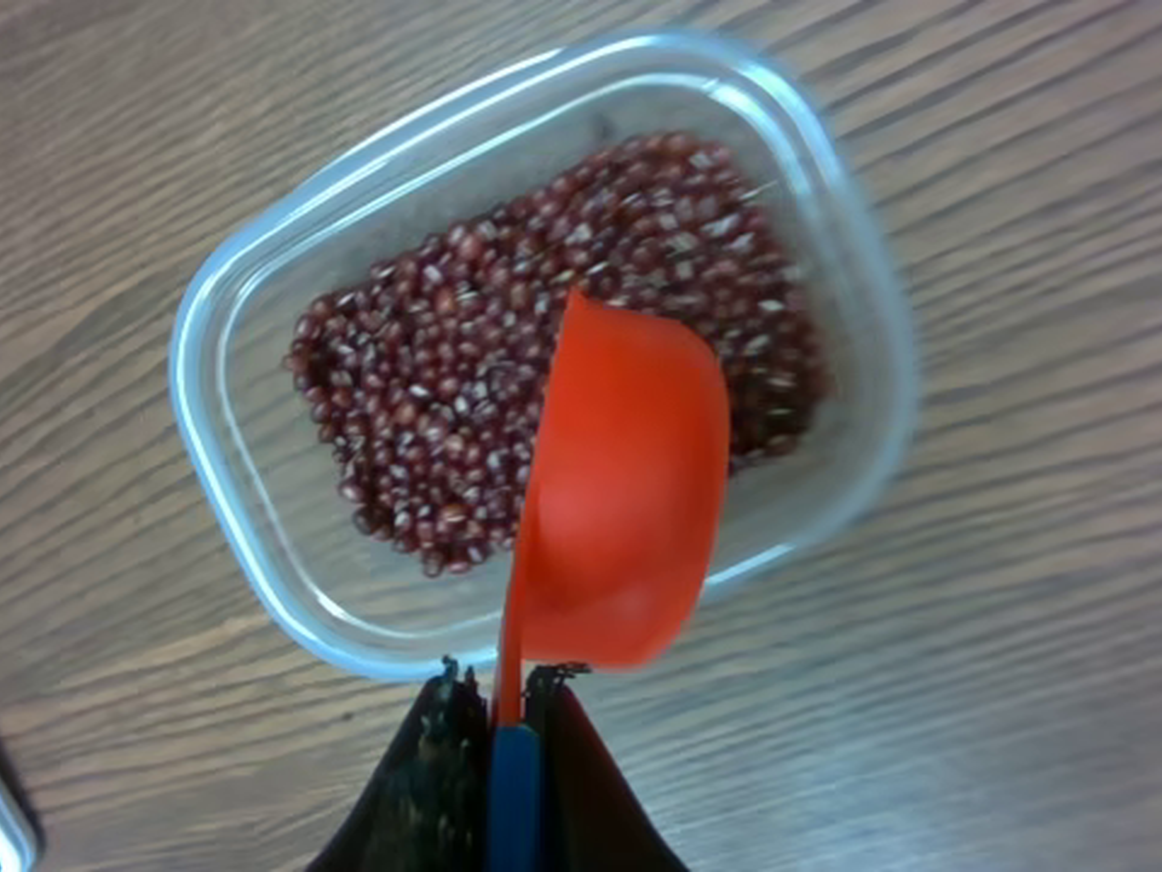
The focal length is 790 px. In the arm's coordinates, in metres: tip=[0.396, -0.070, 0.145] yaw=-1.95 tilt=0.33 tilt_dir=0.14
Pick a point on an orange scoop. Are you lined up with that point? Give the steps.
Orange scoop: pixel (625, 495)
Where the gripper would land: (604, 475)
Gap right in the image: about 0.012 m
Gap up in the image: about 0.025 m (measured parallel to the ground, though from here the point appears below the landing spot)
Image right, in the arm's axes = (cos(yaw), sin(yaw)) = (cos(-1.95), sin(-1.95)) = (-0.370, -0.929)
Image up, in the arm's axes = (-sin(yaw), cos(yaw)) = (0.929, -0.370)
Move = gap right * image right + gap up * image up = 0.012 * (-0.370, -0.929) + 0.025 * (0.929, -0.370) = (0.019, -0.020) m
Target = tip + move = (0.396, -0.070) + (0.019, -0.020) = (0.415, -0.090) m
Distance to move = sqrt(0.019^2 + (-0.020)^2) = 0.028 m
Lined up (within 0.02 m)? 0.028 >= 0.02, so no
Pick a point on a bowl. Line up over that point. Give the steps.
Bowl: pixel (507, 132)
Where the gripper would land: (604, 475)
Gap right in the image: about -0.018 m
Gap up in the image: about 0.089 m
Image right, in the arm's axes = (cos(yaw), sin(yaw)) = (cos(-1.95), sin(-1.95)) = (-0.370, -0.929)
Image up, in the arm's axes = (-sin(yaw), cos(yaw)) = (0.929, -0.370)
Move = gap right * image right + gap up * image up = -0.018 * (-0.370, -0.929) + 0.089 * (0.929, -0.370) = (0.089, -0.016) m
Target = tip + move = (0.396, -0.070) + (0.089, -0.016) = (0.485, -0.086) m
Distance to move = sqrt(0.089^2 + (-0.016)^2) = 0.090 m
Lined up before moving (within 0.02 m)? 0.090 >= 0.02, so no
